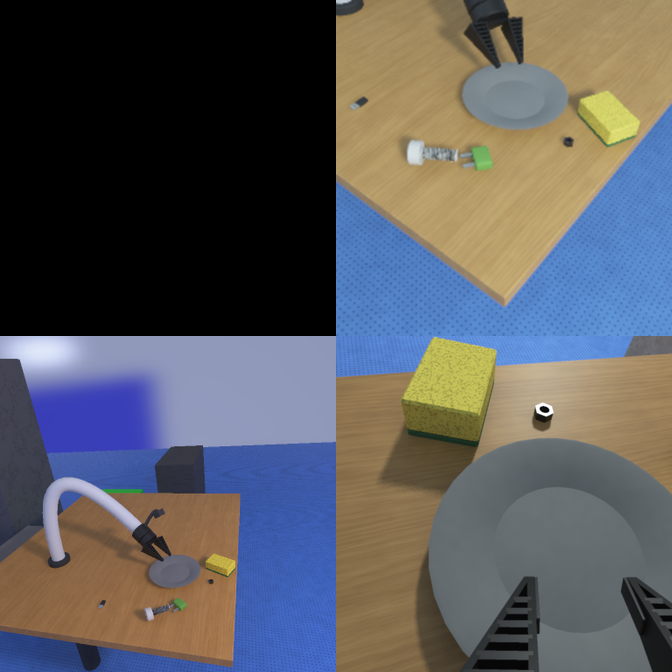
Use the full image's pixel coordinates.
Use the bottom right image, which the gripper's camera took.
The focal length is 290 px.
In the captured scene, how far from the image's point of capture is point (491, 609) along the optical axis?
174 millimetres

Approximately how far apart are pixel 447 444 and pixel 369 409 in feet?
0.258

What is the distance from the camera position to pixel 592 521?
0.221 metres

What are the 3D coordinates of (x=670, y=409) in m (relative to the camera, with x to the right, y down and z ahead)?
(0.182, -0.103, 0.314)

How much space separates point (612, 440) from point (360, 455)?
22.2cm

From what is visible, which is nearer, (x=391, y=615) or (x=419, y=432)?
(x=391, y=615)

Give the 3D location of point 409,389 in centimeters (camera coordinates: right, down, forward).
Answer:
(-7.3, -8.8, 22.8)

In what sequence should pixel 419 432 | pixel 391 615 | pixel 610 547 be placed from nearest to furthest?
pixel 391 615 → pixel 610 547 → pixel 419 432

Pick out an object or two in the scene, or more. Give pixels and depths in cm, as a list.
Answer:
- plate [571,548]: 20.7 cm
- sponge [450,392]: 23.2 cm
- nut [543,410]: 28.4 cm

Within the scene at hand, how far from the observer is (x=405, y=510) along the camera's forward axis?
21.4 centimetres

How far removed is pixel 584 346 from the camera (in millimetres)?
1585

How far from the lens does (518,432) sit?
26.9 centimetres

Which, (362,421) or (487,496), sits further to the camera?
(362,421)

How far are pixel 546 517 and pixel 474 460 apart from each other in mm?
78

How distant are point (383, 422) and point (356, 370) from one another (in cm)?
124.2

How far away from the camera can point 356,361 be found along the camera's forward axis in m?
1.299

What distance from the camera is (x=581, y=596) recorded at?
0.190 metres

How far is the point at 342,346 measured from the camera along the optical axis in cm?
134.1
